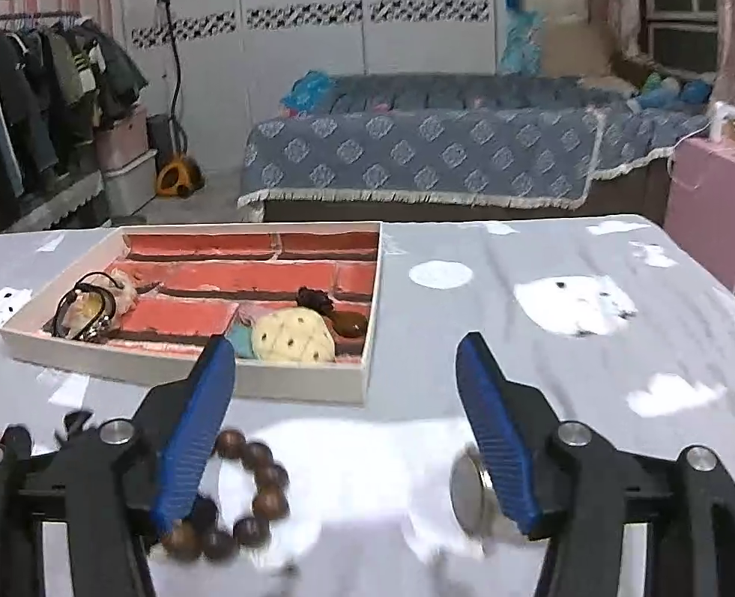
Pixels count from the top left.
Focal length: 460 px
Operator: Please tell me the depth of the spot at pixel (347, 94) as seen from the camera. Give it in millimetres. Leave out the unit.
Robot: 2849
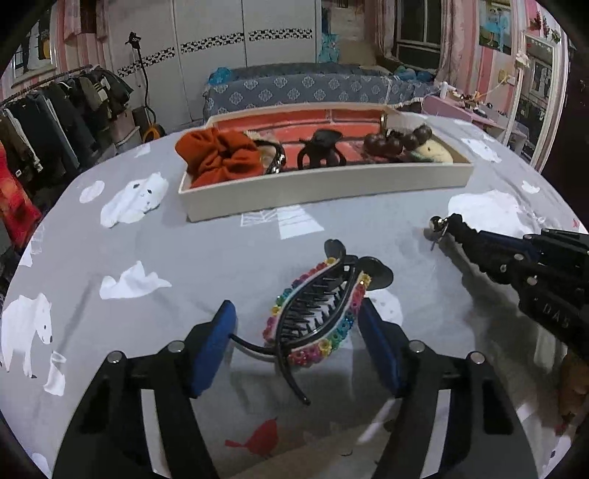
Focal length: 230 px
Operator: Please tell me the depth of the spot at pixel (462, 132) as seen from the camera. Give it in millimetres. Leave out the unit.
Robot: 370
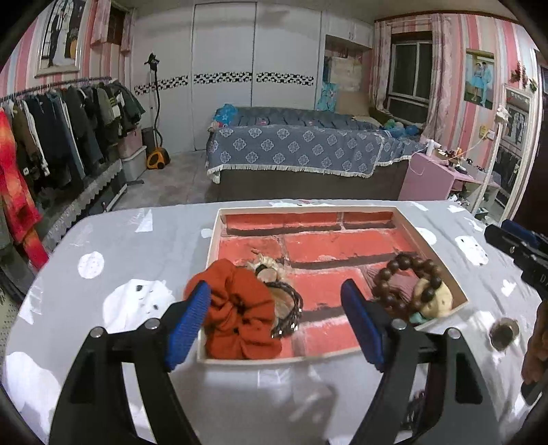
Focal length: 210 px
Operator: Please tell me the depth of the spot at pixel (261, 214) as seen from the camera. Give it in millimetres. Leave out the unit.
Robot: 346
